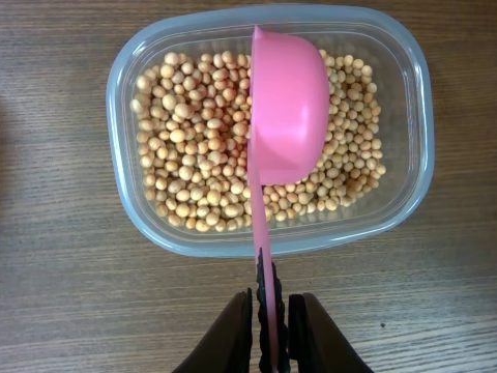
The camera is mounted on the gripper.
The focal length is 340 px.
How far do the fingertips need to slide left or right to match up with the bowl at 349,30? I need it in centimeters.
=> Something like 3.7 cm right.
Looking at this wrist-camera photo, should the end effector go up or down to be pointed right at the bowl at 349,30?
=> Go up to aim at the bowl at 349,30.
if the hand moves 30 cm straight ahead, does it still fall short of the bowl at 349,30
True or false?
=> False.
